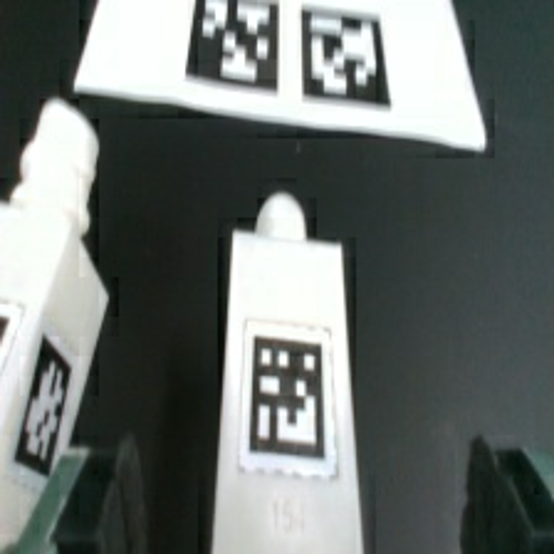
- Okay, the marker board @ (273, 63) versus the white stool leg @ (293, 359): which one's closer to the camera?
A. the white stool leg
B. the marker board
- A
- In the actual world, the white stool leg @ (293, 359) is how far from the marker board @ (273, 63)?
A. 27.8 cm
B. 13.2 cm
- B
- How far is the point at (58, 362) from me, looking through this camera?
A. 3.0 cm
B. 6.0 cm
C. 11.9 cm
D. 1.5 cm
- C
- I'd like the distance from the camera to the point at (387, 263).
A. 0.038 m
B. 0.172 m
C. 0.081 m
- B
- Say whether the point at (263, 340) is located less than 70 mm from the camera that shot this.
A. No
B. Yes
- A
